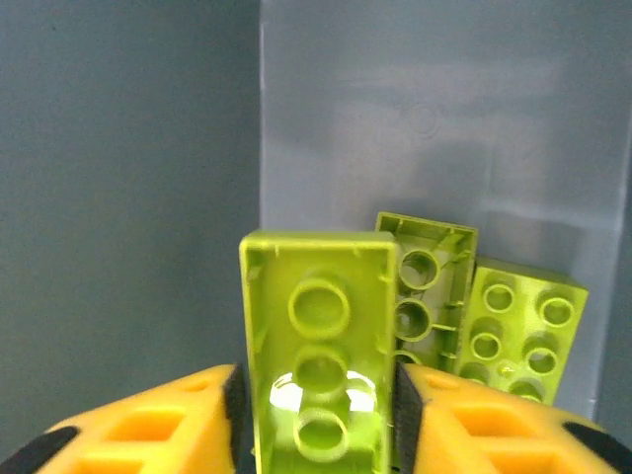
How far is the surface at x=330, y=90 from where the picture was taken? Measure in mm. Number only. 147
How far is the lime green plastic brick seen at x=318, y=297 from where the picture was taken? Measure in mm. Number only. 85
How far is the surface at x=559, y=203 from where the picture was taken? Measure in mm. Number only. 128
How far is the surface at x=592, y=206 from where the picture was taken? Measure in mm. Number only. 125
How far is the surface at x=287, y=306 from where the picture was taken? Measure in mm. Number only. 87
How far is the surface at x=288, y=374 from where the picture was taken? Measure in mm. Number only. 90
